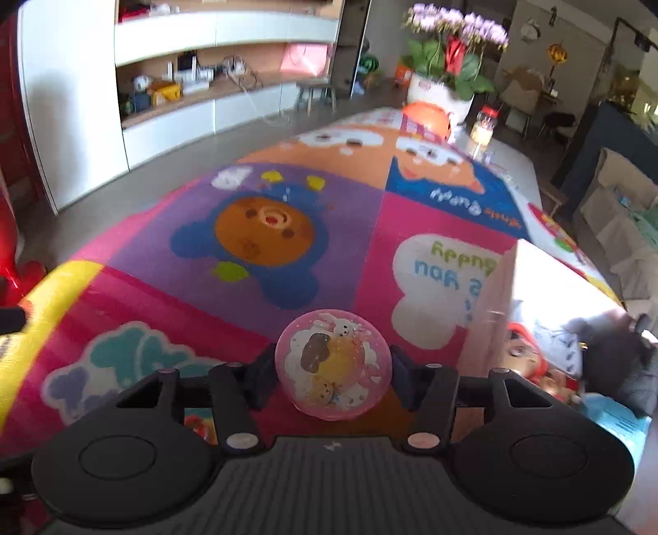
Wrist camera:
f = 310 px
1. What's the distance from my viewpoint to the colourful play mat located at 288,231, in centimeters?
26.0
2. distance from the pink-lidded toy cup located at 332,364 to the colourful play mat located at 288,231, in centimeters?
16.0
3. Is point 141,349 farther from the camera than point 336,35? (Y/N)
N
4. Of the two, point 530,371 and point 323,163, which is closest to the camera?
point 530,371
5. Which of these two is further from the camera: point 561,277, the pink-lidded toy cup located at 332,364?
point 561,277
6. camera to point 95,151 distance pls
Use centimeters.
97.8
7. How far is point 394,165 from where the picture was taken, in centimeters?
35.5
